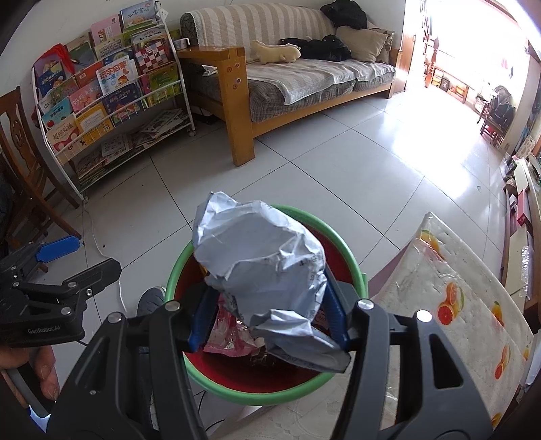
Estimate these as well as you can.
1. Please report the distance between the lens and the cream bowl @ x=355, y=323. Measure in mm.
Can't see any cream bowl
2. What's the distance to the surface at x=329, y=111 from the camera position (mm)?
1412
